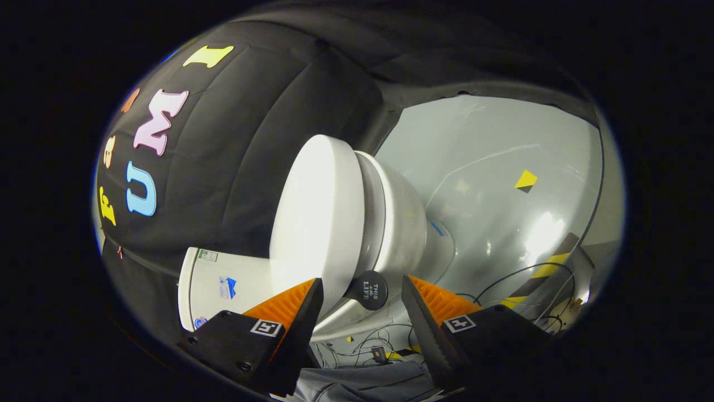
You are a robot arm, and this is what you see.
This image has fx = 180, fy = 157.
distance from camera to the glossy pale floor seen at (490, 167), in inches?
Around 15.7 in

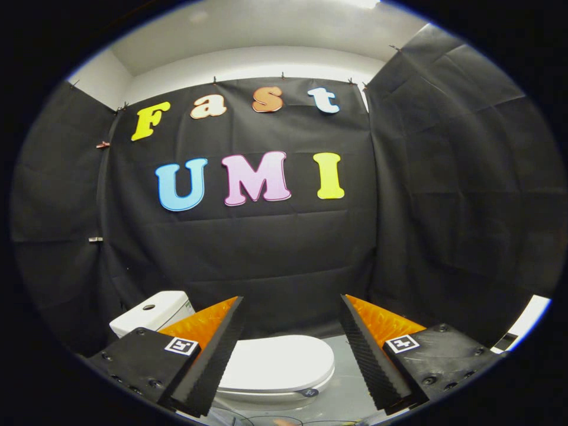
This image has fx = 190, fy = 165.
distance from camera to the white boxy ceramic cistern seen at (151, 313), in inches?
Around 15.8 in

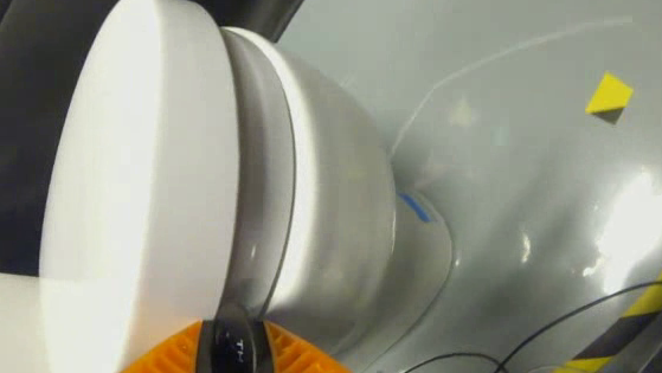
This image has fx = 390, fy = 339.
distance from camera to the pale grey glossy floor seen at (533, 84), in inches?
Around 16.3 in

